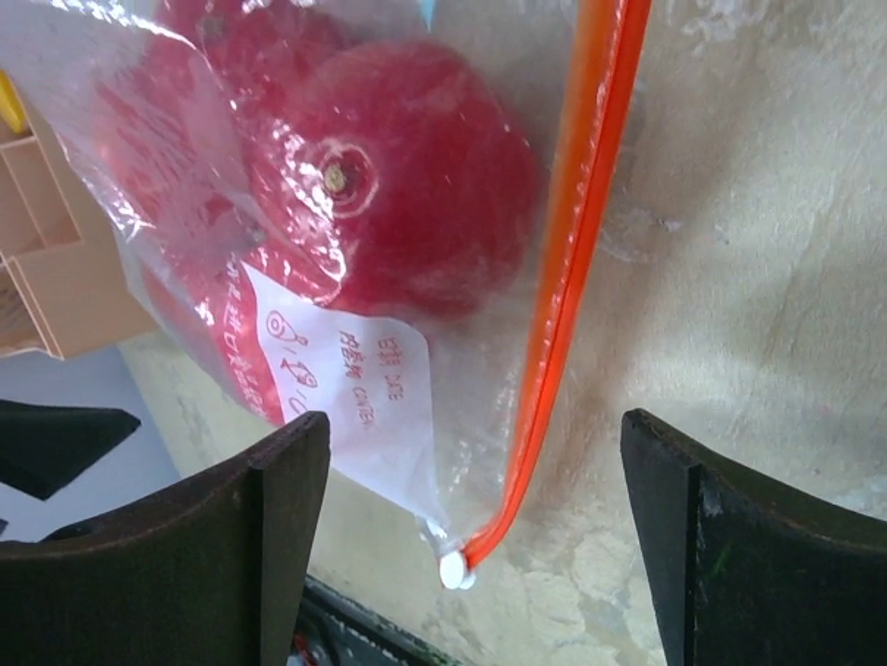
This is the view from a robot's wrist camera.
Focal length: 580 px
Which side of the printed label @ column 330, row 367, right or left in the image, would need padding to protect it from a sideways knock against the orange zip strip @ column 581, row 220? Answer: Right
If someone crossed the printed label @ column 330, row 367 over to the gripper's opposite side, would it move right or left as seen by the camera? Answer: Right
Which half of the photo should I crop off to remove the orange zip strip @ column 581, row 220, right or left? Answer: Right
